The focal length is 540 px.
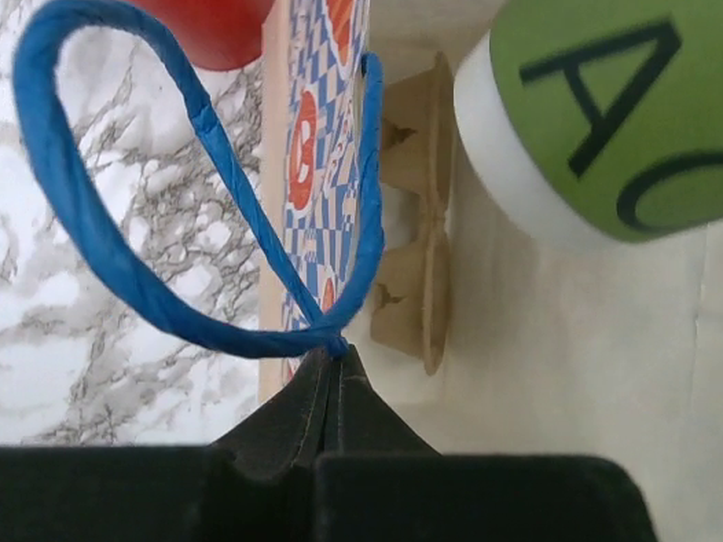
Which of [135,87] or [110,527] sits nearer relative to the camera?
[110,527]

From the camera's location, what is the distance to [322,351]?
13.2 centimetres

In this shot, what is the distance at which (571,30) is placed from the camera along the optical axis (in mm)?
98

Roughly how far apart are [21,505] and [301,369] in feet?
0.296

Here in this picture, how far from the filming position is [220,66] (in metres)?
0.440

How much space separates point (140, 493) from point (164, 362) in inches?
18.38

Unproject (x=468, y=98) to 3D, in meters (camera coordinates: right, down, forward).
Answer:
(0.025, -0.040, 0.125)

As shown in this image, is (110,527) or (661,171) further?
(661,171)

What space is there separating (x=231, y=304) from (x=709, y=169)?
0.405 meters

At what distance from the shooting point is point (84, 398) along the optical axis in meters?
0.475

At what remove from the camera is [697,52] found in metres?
0.084

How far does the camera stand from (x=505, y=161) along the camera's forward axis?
0.118 meters

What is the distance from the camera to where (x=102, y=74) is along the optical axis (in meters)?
0.461

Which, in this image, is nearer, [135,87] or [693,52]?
[693,52]

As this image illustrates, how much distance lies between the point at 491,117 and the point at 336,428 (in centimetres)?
7.4

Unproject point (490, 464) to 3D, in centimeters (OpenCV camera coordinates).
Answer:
(0.8, 1.2, 3.3)

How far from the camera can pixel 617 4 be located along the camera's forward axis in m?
0.091
